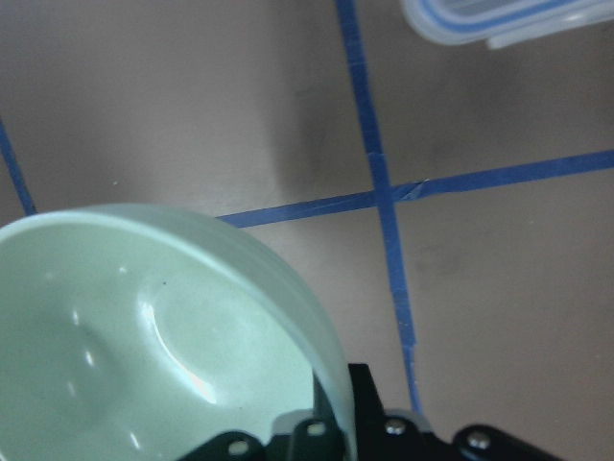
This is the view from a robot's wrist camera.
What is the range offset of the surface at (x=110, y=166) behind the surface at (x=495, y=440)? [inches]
7.5 inches
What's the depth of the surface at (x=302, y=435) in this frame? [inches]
4.3 inches
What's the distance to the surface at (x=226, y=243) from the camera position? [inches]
5.4 inches
